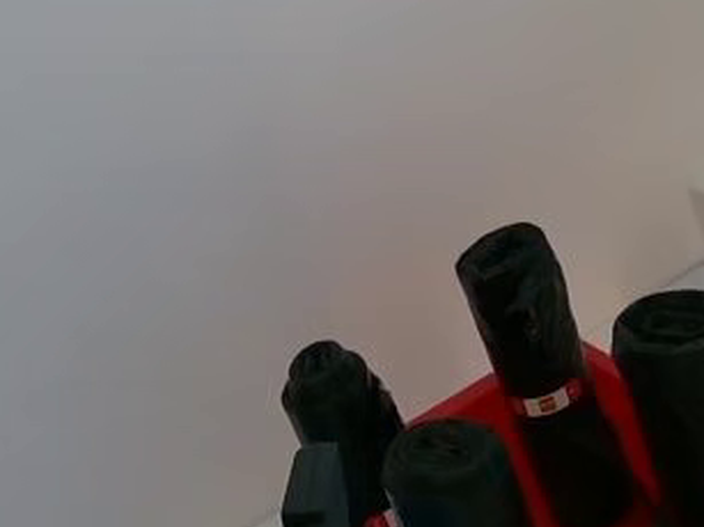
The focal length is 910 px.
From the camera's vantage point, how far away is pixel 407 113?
537mm

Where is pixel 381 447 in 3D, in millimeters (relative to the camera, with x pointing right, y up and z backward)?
(13, -74, -378)

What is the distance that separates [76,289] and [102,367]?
0.046m

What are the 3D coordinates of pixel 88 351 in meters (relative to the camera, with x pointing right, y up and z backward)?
(-0.137, -0.045, -0.511)

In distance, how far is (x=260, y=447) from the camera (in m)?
0.563

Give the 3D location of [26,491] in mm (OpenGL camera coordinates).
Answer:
(-169, -118, -521)

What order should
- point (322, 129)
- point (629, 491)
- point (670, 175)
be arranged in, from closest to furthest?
1. point (629, 491)
2. point (322, 129)
3. point (670, 175)

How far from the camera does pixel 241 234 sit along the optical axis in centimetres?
52.2

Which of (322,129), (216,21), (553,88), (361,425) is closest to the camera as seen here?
(361,425)

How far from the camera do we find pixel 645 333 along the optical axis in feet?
1.040

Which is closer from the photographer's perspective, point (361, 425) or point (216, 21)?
point (361, 425)

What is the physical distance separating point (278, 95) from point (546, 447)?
23.8 centimetres

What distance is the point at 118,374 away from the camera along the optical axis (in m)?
0.520

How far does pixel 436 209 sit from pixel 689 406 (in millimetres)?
277

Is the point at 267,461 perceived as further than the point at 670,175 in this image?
No

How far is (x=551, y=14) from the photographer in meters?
0.552

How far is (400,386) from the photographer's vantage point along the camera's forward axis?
58.6 cm

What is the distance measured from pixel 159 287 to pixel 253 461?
0.408ft

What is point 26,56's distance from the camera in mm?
460

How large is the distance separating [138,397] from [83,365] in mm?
36

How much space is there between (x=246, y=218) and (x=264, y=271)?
1.31 inches

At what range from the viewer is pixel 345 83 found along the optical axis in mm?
519

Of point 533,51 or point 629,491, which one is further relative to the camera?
point 533,51
